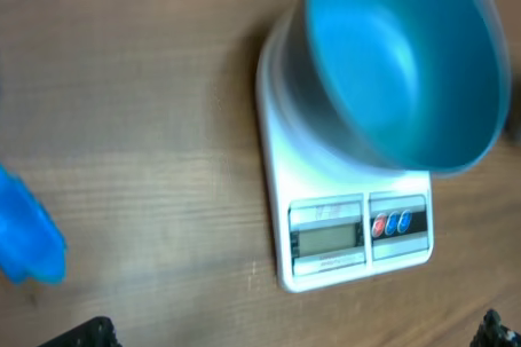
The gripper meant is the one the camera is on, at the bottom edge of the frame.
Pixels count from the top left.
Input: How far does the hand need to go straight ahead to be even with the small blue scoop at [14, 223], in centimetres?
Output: 7.5 cm along the approach axis.
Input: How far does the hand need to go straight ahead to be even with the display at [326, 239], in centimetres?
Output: 17.2 cm along the approach axis.
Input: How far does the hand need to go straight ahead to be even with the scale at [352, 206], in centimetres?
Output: 19.4 cm along the approach axis.
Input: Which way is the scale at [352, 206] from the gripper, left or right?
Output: Right, that's it.
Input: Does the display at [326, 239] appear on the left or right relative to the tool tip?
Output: Right for the display at [326, 239].
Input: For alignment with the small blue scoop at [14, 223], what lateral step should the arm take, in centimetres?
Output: 12.9 cm left to line up with the small blue scoop at [14, 223].
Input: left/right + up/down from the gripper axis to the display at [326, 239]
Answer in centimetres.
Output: The in-plane displacement from the gripper axis to the display at [326, 239] amounts to 1.9 cm right and 7.4 cm down.
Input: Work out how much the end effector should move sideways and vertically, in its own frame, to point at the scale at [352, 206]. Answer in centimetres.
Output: To line the gripper up with the scale at [352, 206] in its own frame, it should move 4.0 cm right and 5.7 cm down.
